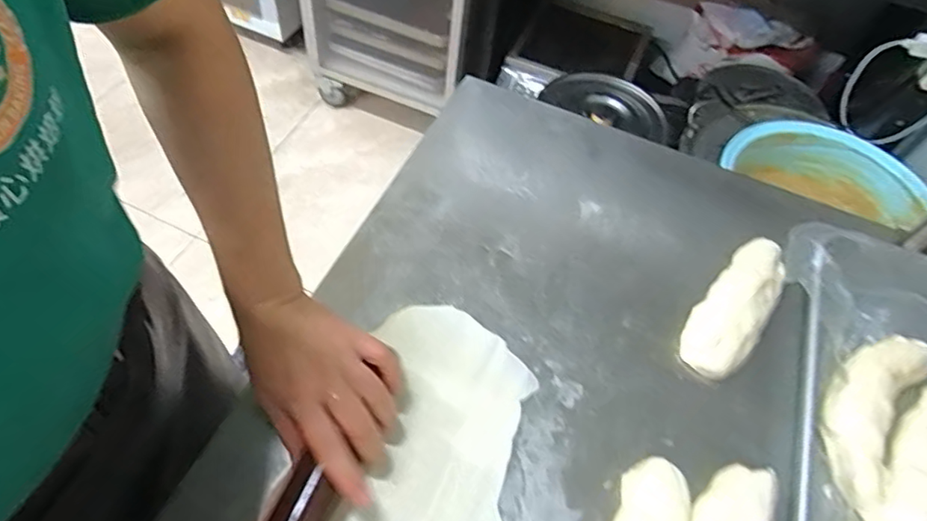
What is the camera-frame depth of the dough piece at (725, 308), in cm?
51.2
